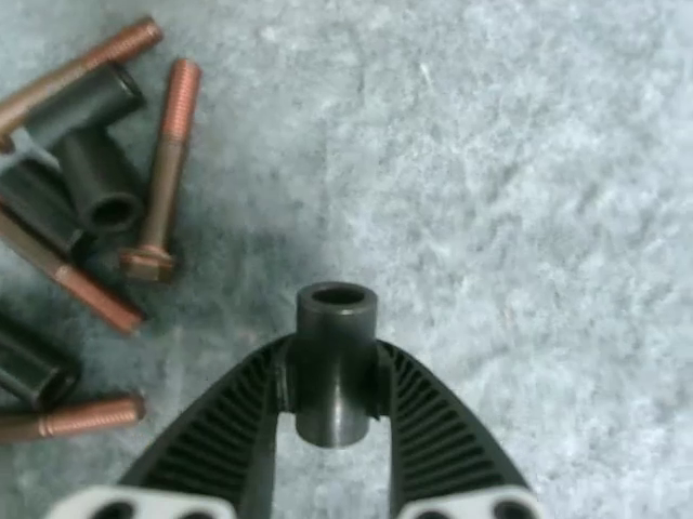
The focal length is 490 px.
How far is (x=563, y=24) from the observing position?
0.16 m

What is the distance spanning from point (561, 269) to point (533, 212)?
2.0 cm

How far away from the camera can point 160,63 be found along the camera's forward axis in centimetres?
16.8

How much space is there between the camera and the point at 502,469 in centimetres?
8.3

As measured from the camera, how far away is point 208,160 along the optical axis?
0.16 m

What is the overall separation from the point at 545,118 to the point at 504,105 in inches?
0.53

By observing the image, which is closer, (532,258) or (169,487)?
(169,487)

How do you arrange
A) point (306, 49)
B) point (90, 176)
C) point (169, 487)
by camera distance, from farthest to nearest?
1. point (306, 49)
2. point (90, 176)
3. point (169, 487)

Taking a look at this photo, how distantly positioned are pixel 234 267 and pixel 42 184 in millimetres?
64

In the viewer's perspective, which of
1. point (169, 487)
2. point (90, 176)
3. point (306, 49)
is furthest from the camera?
point (306, 49)

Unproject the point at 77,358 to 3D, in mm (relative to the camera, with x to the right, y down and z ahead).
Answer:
(-93, 32, 161)

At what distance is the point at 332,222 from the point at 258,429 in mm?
79

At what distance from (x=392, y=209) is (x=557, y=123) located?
59 millimetres

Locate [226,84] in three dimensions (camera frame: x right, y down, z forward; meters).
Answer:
(-0.045, -0.059, 0.165)

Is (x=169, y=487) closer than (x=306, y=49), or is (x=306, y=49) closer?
(x=169, y=487)

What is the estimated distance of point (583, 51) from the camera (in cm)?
15.7

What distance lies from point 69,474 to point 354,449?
0.09 meters

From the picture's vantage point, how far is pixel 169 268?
153 millimetres

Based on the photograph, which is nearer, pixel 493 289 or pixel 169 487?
pixel 169 487

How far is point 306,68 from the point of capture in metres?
0.16

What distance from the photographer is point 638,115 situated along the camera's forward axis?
0.505 ft

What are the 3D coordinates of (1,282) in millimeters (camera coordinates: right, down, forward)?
(-121, 8, 165)

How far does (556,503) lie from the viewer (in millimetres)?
147
